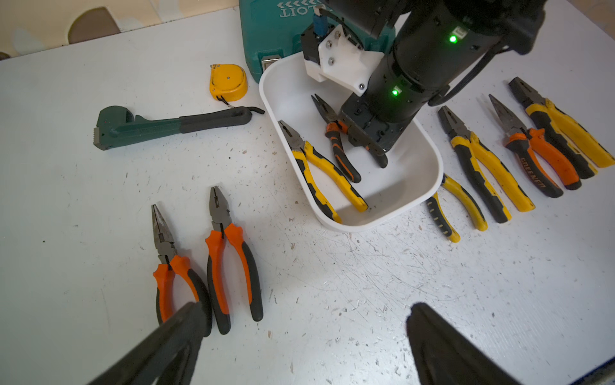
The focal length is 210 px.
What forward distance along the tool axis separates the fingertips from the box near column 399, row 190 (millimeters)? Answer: About 203 mm
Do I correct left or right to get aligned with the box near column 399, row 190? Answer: Right
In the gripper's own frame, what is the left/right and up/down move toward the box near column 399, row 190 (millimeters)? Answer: Right 128 mm, down 45 mm
